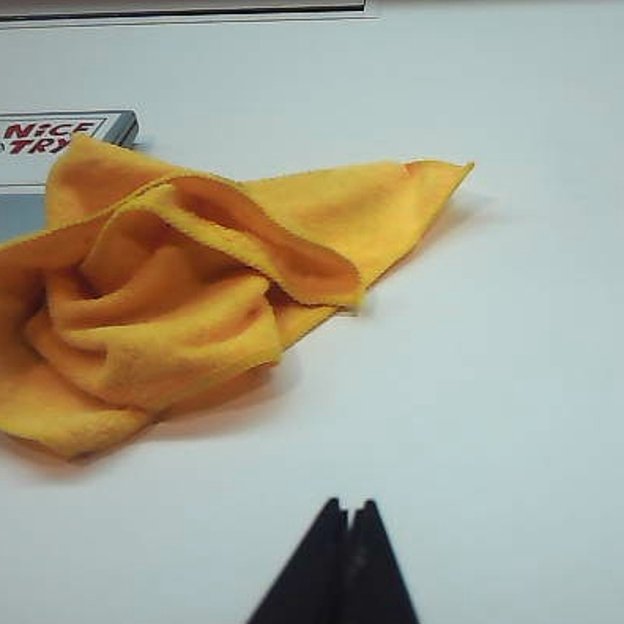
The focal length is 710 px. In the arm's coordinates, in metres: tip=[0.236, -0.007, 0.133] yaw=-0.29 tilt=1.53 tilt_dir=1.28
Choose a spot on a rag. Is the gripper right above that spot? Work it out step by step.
Rag: at (177, 289)
Where the gripper would land: below the image
Error right in the image ≈ -0.093 m
Error up in the image ≈ 0.169 m
Image right, in the arm's axes = (cos(yaw), sin(yaw)) = (cos(-0.29), sin(-0.29)) = (0.958, -0.286)
Image up, in the arm's axes = (-sin(yaw), cos(yaw)) = (0.286, 0.958)
Move = error right · image right + error up · image up = -0.093 · (0.958, -0.286) + 0.169 · (0.286, 0.958) = (-0.041, 0.189) m
New position = tip + move = (0.236, -0.007) + (-0.041, 0.189) = (0.195, 0.182) m
Length of the move = √((-0.041)² + 0.189²) = 0.193 m
Lined up (within 0.02 m)? 0.193 ≥ 0.02, so no
